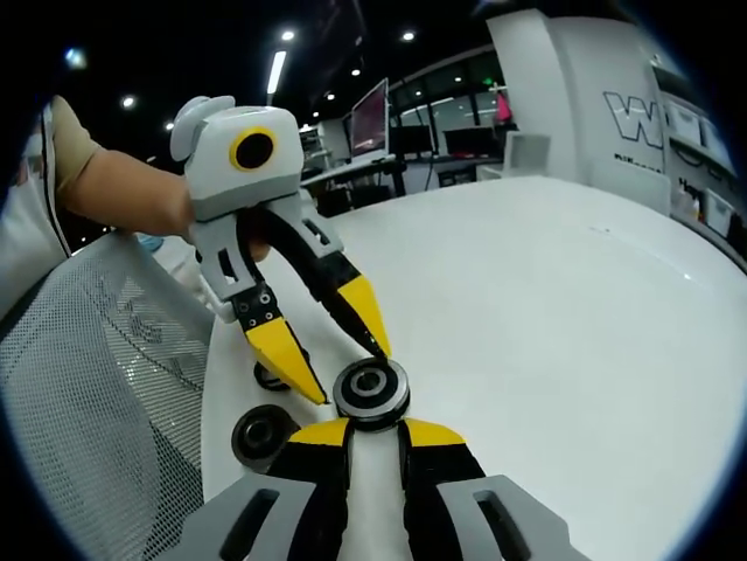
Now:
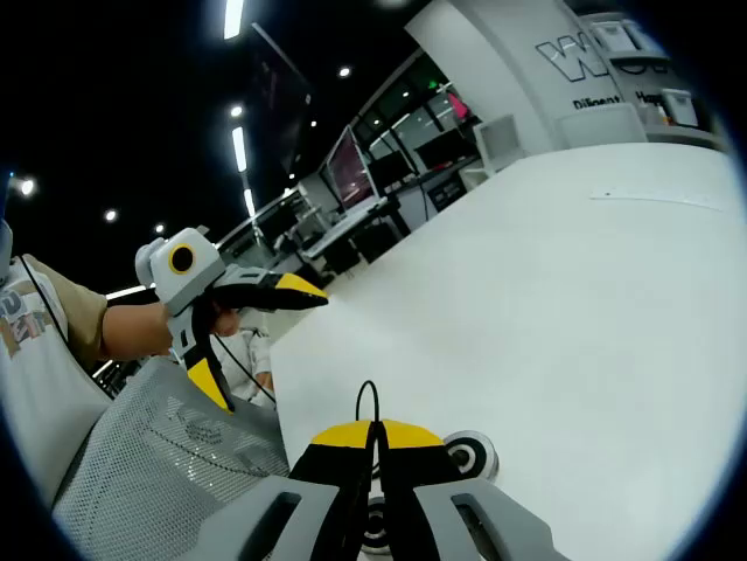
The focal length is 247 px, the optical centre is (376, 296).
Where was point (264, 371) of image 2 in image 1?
hidden
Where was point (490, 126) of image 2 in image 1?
[525, 138]
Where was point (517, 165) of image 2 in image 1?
[535, 178]
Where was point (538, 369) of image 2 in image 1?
[478, 337]
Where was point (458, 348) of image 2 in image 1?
[405, 295]
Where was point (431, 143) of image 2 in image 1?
[462, 131]
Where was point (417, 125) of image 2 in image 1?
[455, 111]
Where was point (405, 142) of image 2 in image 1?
[437, 121]
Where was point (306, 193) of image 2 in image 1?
[323, 134]
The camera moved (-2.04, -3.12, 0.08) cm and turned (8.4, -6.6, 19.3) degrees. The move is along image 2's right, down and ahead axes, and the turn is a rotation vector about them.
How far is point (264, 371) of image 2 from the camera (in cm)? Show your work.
Same point in image 1: hidden, so can't triangulate
Estimated depth ~ 70.9 cm
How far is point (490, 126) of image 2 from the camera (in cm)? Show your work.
Same point in image 1: (525, 138)
Lens distortion: too large to triangulate
Estimated depth ~ 127.2 cm
